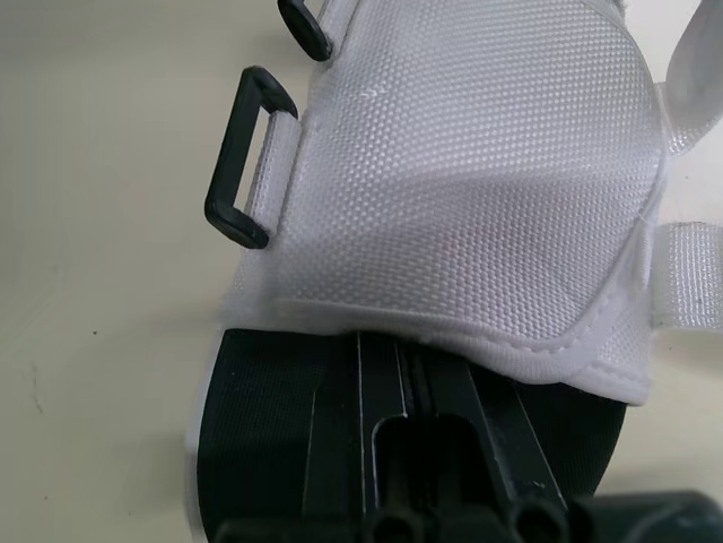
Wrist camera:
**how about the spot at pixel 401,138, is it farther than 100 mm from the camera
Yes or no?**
No

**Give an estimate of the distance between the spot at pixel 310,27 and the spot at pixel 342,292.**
Around 56 mm

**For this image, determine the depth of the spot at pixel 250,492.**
Around 85 mm

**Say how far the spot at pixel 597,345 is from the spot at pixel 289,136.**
Around 69 mm

